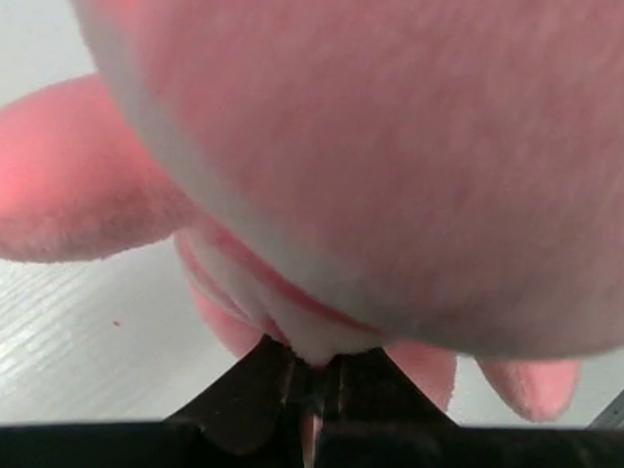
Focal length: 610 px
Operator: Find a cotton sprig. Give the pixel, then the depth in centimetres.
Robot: not in this picture
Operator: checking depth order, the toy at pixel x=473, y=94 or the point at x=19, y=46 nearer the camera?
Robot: toy at pixel x=473, y=94
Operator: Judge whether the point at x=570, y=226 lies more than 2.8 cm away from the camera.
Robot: yes
